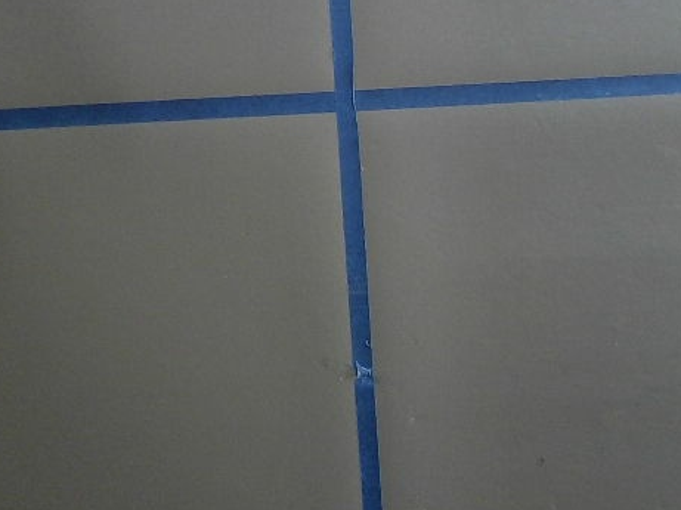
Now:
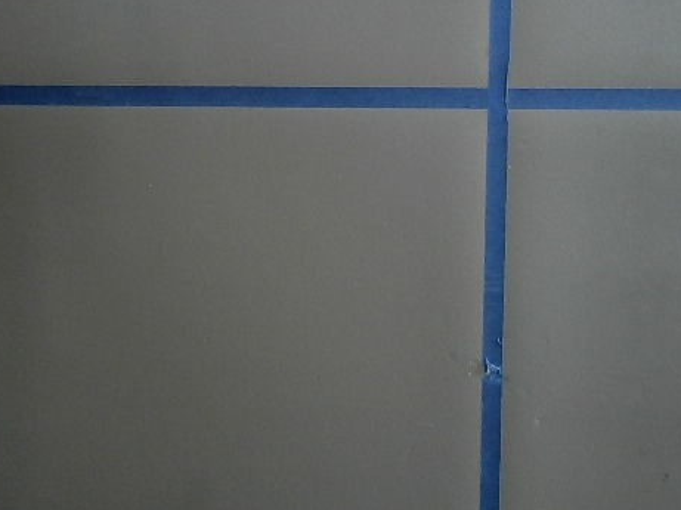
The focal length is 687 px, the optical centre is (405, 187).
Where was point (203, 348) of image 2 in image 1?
[63, 377]
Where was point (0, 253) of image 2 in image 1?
out of view
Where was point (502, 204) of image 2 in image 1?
[359, 207]
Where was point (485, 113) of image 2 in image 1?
[334, 116]
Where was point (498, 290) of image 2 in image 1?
[362, 293]
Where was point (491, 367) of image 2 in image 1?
[361, 370]
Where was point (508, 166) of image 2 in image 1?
[362, 168]
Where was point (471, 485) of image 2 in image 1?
[352, 489]
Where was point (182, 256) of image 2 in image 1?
[32, 285]
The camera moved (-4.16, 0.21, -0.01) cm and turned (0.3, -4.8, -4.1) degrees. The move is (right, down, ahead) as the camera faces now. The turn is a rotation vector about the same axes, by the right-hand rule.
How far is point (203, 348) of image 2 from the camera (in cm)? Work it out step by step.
Match in image 1: (63, 377)
Lens distortion: small
Without the rotation = (63, 377) rotated by (-0.3, 4.8, 4.1) degrees = (120, 352)
Parallax in x = 120 - 203 = -83 px
Pixels from centre = 120 - 405 = -285 px
Depth = (focal length * move right - pixels from centre * move ahead) / parallax = (687 * (-4.16) - (-285) * (-0.01)) / (-83) = (-2857.92 - 2.85) / (-83) = -2860.77 / (-83) = 34.5 cm
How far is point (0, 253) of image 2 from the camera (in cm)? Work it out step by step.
Match in image 1: out of view, so can't triangulate
Estimated depth ≈ 34.2 cm
